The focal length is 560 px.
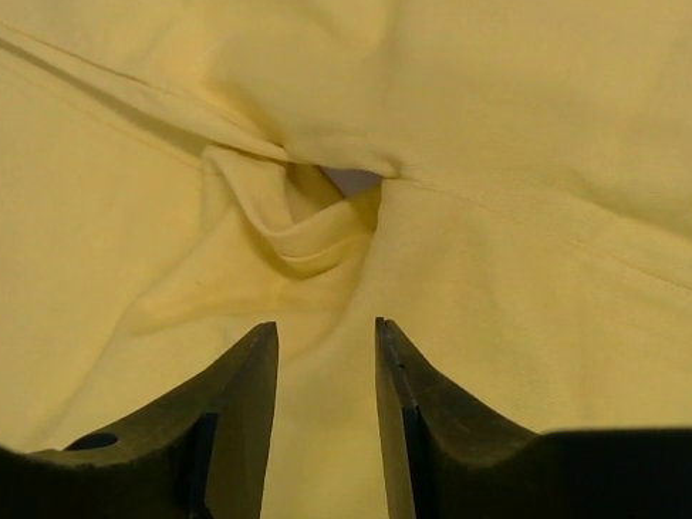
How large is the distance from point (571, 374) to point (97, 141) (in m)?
0.272

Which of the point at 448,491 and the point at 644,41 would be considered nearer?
the point at 448,491

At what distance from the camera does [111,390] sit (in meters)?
0.249

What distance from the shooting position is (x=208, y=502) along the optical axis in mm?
75

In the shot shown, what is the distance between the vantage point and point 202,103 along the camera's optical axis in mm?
289

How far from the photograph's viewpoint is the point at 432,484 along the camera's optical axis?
50 millimetres

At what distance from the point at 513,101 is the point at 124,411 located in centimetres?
21.5

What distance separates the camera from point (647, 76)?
252 mm

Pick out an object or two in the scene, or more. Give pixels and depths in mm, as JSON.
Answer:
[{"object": "crotch pucker", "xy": [307, 208], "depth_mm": 281}]

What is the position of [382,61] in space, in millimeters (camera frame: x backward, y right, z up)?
(-269, 18, 95)

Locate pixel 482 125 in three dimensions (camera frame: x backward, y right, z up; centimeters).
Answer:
(-22.8, 5.5, 5.4)

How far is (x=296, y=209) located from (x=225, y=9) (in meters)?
0.125

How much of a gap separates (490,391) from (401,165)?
9.7 centimetres

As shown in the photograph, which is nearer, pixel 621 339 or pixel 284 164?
pixel 621 339

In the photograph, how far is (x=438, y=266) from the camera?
0.705 ft

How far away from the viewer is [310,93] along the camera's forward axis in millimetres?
275

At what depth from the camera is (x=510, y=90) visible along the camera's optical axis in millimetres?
240

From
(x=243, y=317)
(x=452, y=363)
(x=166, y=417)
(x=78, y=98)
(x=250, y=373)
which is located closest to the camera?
(x=166, y=417)
